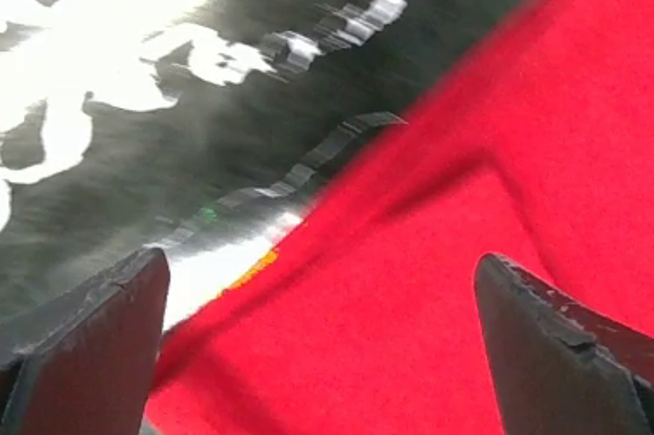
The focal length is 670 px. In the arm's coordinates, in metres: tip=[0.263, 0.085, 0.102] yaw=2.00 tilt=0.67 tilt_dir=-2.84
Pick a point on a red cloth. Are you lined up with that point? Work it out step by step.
Red cloth: pixel (603, 114)
Spot straight below the gripper: (297, 191)
Gap right in the picture: about 0.110 m
Gap up in the picture: about 0.028 m
Picture right, in the arm's axes = (cos(yaw), sin(yaw)) = (cos(2.00), sin(2.00)) = (-0.416, 0.909)
Picture up, in the arm's axes = (-sin(yaw), cos(yaw)) = (-0.909, -0.416)
Move = gap right * picture right + gap up * picture up = 0.110 * (-0.416, 0.909) + 0.028 * (-0.909, -0.416) = (-0.071, 0.088) m
New position = tip + move = (0.263, 0.085) + (-0.071, 0.088) = (0.192, 0.173) m
Distance to move = sqrt((-0.071)^2 + 0.088^2) = 0.113 m
Lined up (within 0.02 m)? 0.113 >= 0.02, so no
